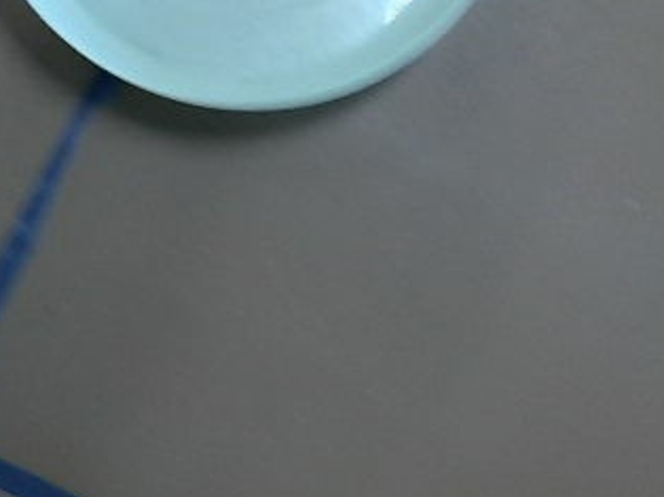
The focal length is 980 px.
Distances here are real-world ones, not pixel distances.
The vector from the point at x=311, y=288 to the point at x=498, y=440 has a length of 83 millimeters.
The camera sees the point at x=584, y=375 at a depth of 355 millimeters.
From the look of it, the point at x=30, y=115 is 327 millimeters from the camera.
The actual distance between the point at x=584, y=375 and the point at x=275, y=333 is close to 109 millimeters.
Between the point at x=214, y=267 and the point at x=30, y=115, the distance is 82 millimeters.
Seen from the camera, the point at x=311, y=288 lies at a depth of 341 millimeters.
